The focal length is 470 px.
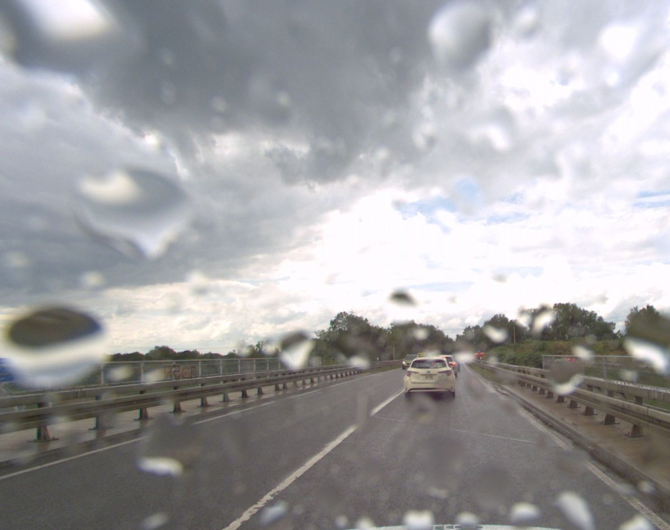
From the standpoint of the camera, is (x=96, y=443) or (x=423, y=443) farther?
(x=96, y=443)

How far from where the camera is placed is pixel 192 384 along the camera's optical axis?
44.5 feet

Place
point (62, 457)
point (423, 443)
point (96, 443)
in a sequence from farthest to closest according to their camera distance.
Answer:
point (96, 443) > point (62, 457) > point (423, 443)

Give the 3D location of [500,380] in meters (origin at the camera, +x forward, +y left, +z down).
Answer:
(23.40, -8.88, 6.02)

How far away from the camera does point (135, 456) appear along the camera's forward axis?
7.47 meters

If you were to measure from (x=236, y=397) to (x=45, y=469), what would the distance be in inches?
401

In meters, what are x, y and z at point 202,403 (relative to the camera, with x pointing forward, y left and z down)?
(14.12, 3.69, 3.98)

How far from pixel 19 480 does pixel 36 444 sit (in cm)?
258

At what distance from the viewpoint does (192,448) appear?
314 inches

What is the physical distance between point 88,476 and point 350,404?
854cm

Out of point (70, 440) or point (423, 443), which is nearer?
point (423, 443)

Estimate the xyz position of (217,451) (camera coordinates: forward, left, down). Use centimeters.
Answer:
(760, 181, 293)

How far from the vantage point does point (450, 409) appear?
38.5 ft

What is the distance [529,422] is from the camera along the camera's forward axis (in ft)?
29.0

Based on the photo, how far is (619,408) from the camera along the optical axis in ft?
21.9

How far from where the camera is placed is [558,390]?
35.0 feet

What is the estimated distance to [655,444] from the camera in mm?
5648

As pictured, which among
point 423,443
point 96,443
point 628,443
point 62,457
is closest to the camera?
point 628,443

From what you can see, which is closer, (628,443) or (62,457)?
(628,443)

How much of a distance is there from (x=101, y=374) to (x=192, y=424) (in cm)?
562

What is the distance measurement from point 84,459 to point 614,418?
9.00m

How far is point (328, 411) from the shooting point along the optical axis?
1226cm

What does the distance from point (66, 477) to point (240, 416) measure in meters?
5.90
